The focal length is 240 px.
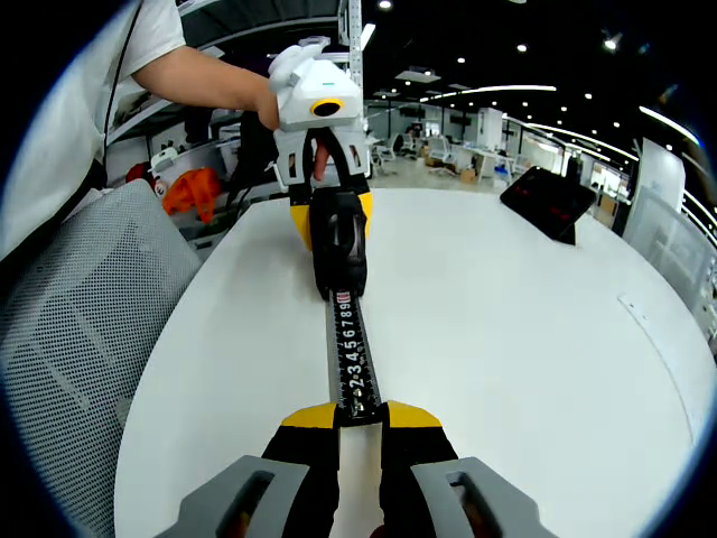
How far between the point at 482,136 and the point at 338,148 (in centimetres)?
587.4

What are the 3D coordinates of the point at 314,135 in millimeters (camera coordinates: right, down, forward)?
(-49, -158, 211)

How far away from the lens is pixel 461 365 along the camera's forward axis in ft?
0.48

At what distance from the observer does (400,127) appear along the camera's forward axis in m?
4.61

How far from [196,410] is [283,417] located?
64 millimetres

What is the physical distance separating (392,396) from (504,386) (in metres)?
0.08

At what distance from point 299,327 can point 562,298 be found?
27.5 centimetres

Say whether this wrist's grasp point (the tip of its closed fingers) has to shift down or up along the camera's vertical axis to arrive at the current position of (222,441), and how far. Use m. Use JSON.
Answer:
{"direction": "down", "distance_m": 0.031}

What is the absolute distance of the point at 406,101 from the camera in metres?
4.24

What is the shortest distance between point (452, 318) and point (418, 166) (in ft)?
15.99

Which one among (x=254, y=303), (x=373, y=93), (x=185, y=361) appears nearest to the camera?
(x=185, y=361)

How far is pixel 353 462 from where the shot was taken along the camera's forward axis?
3.91 inches

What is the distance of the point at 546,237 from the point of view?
12.70 inches

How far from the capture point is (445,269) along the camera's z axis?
0.788ft

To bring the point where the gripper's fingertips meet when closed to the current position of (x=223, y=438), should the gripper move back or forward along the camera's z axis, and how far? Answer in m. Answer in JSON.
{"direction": "back", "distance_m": 0.023}

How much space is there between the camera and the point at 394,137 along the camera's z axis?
15.136ft

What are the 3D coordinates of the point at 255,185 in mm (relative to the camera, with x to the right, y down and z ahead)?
(-476, -451, 934)

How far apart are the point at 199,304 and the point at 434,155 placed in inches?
200.32

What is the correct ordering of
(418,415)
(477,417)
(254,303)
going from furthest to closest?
(254,303) > (477,417) > (418,415)

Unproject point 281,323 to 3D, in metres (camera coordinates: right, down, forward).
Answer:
(-0.064, 0.031, 0.182)

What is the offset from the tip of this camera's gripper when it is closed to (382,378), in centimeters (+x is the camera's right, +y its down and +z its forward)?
(1.0, -0.3, 1.7)

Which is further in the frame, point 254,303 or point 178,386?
point 254,303

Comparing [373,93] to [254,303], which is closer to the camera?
[254,303]

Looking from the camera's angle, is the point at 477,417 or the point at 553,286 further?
the point at 553,286

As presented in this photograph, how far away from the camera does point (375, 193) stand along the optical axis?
1.546 ft

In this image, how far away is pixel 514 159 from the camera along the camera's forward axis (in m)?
3.76

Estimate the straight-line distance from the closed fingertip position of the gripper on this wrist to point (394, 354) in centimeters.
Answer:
4.0
